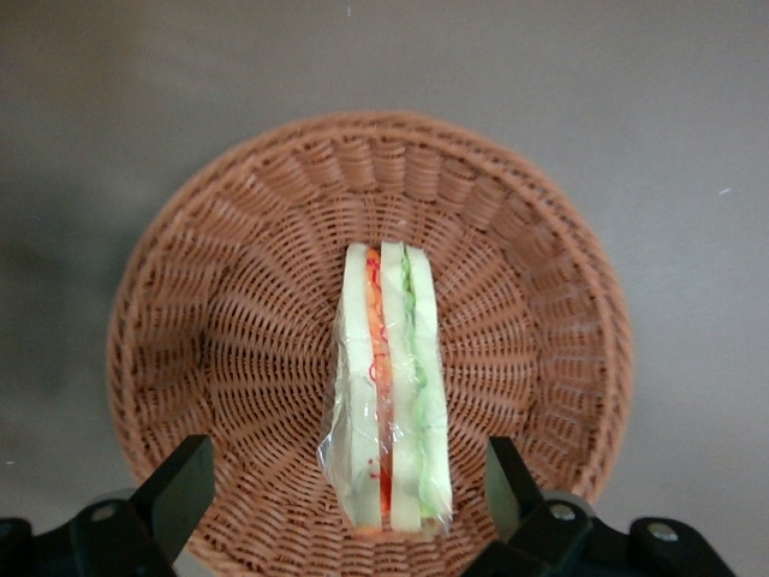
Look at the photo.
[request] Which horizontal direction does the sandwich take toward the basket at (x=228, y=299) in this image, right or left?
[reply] Left.
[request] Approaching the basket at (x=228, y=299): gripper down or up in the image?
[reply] Up.
